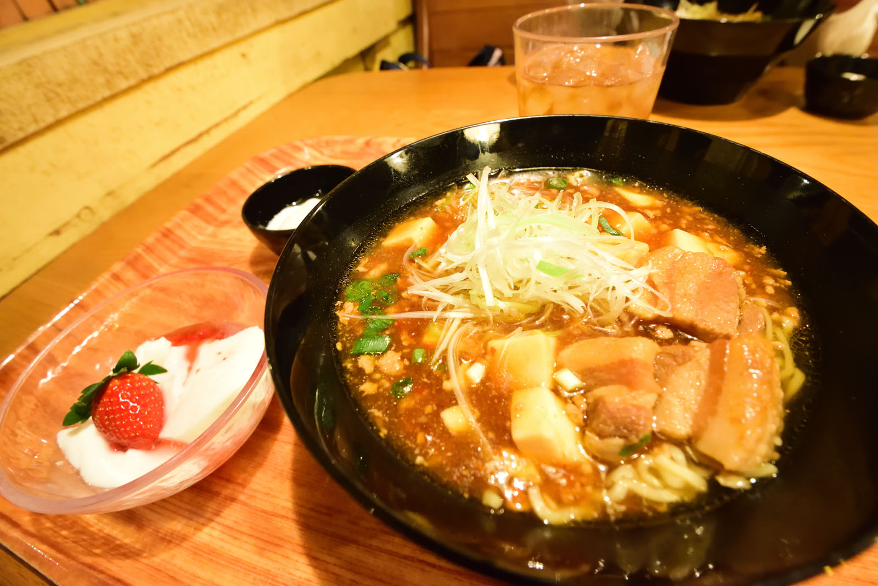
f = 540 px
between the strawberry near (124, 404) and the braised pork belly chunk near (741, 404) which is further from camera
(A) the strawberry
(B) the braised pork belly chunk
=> A
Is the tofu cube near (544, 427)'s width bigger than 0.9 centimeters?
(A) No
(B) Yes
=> B
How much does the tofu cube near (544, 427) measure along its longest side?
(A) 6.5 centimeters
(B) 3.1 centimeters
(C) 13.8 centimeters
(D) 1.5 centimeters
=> B
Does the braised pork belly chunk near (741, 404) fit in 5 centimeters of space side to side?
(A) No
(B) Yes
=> B
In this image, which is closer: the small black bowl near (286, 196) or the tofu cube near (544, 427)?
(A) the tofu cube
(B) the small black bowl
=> A
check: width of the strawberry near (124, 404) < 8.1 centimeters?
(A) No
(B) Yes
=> B
